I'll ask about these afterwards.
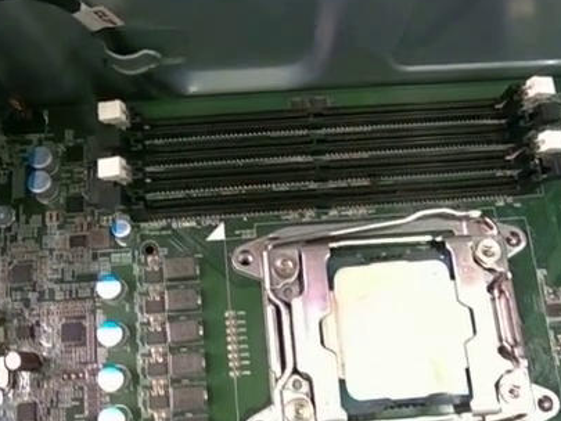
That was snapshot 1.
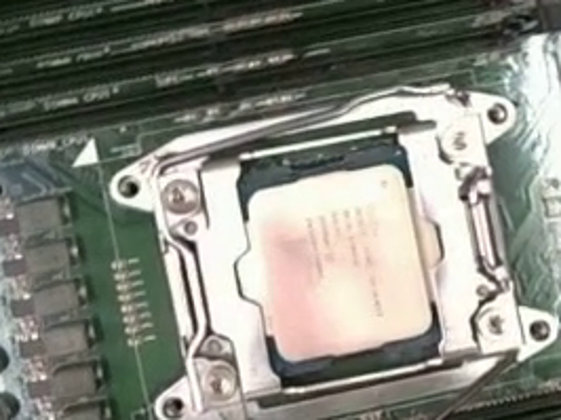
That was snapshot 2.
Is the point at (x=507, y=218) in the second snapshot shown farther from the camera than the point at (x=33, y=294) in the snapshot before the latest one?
Yes
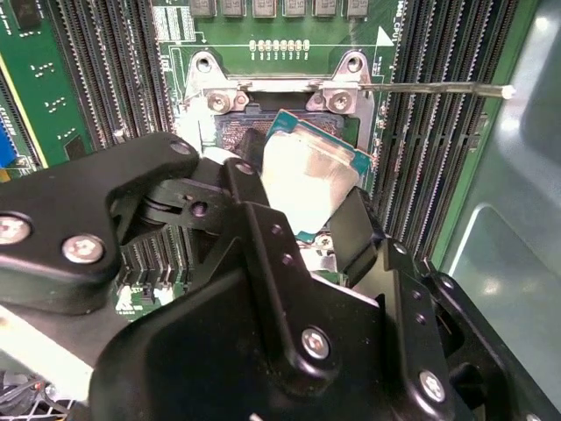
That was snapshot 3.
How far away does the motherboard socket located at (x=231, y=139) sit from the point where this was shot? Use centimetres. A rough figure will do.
14 centimetres
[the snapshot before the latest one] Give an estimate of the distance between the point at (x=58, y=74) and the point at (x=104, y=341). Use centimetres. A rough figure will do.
7 centimetres
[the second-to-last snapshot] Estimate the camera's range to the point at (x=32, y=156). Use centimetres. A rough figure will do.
21 centimetres
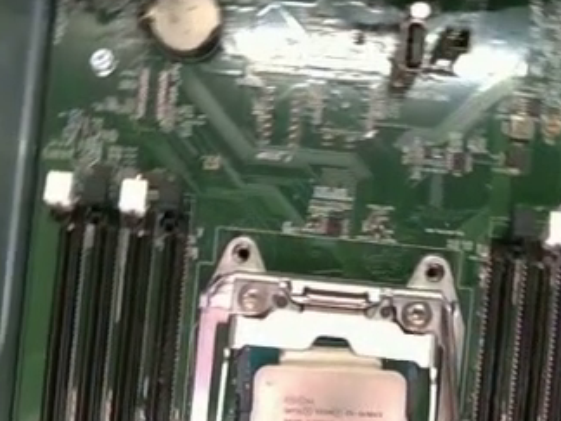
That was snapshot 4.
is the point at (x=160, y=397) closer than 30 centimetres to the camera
Yes
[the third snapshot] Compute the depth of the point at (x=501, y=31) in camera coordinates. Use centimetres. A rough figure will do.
12 centimetres
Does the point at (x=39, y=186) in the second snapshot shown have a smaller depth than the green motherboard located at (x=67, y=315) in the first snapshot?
No
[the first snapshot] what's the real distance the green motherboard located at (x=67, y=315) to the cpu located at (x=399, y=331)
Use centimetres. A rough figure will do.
11 centimetres
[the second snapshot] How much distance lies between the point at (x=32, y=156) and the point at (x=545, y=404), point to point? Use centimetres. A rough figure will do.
14 centimetres
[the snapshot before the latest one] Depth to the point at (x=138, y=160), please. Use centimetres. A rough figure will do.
9 centimetres
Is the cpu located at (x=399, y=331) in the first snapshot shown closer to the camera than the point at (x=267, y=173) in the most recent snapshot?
Yes
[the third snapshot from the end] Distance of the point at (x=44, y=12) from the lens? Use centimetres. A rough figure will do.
21 centimetres
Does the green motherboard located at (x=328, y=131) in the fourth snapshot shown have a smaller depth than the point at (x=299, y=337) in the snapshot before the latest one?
No
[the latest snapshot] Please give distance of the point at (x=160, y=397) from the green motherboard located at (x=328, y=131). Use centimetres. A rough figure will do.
9 centimetres
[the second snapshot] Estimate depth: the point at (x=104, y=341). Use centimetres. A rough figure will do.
21 centimetres
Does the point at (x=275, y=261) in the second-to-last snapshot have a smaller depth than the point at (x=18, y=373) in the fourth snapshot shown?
Yes
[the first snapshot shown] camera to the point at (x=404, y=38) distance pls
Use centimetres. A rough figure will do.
19 centimetres
